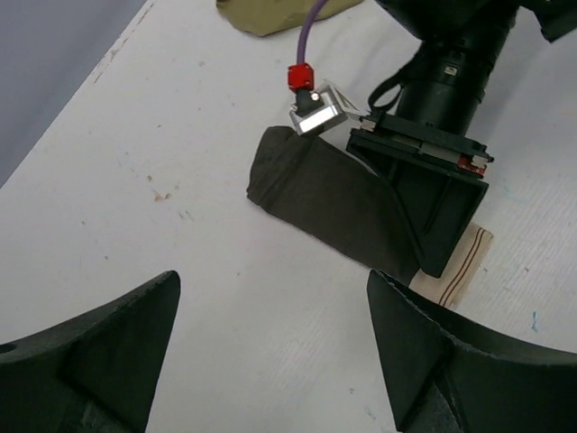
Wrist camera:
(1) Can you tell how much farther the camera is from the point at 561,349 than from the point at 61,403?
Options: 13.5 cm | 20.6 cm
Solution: 20.6 cm
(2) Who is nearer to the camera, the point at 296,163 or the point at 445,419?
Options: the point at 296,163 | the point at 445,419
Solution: the point at 445,419
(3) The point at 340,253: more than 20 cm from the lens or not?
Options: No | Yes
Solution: Yes
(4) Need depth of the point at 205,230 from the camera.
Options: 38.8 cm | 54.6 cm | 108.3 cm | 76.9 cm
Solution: 38.8 cm
